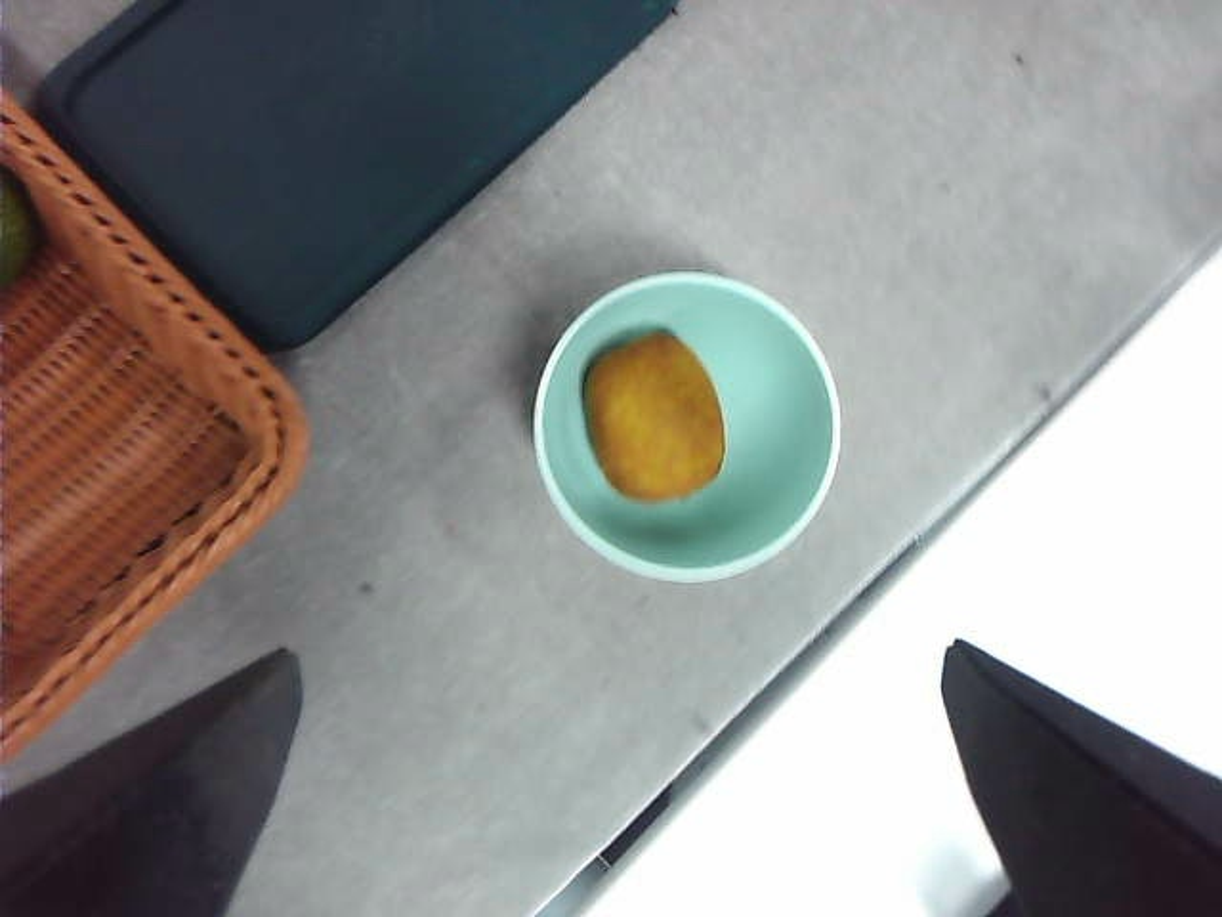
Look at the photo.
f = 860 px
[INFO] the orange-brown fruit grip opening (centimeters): 5.5
